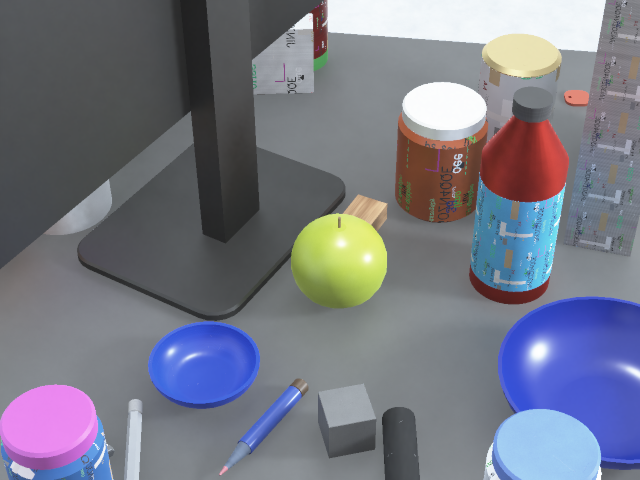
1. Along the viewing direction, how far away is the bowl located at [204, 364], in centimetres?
roughly 92.0cm
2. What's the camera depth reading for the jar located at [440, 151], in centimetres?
roughly 99.8cm
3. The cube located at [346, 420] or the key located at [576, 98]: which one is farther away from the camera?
the key
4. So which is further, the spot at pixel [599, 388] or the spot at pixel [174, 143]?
the spot at pixel [174, 143]
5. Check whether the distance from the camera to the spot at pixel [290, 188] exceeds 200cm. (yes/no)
no
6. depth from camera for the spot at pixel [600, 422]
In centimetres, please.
roughly 87.2cm
